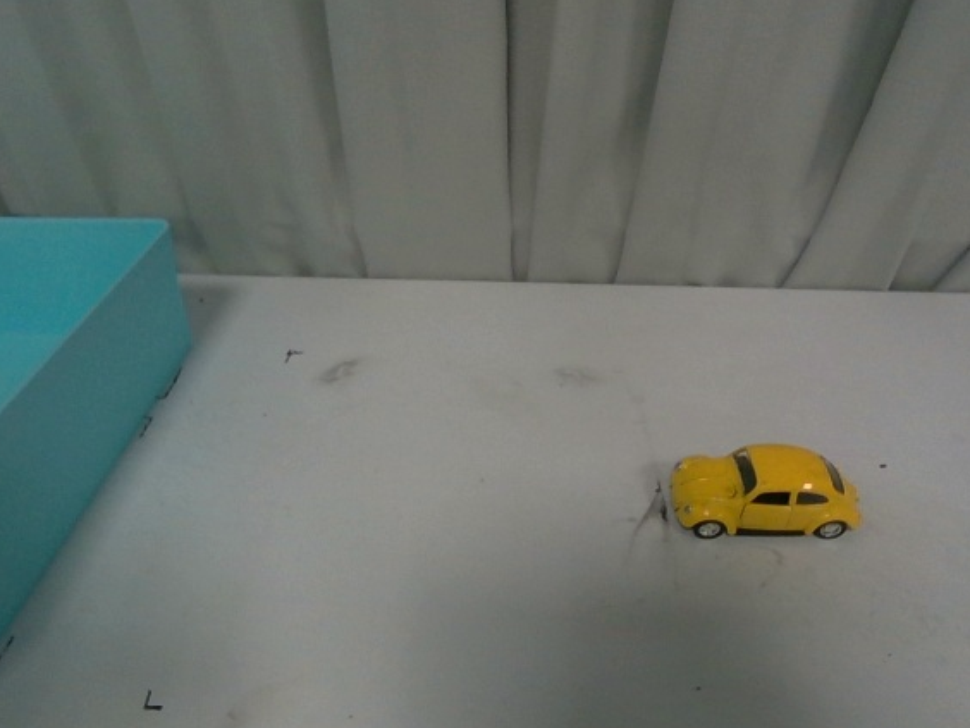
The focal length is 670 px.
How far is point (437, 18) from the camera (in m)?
0.434
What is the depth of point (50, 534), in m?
0.383
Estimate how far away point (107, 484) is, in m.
0.416
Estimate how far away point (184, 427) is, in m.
0.448
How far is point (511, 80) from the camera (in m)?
0.480
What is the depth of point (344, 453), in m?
0.441
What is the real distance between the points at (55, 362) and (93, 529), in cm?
10.6
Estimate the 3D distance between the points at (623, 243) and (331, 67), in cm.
26.3
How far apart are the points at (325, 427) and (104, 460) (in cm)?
13.9
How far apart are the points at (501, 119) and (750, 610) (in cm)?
35.7
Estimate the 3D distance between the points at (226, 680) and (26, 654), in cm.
10.0
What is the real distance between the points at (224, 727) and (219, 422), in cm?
20.2
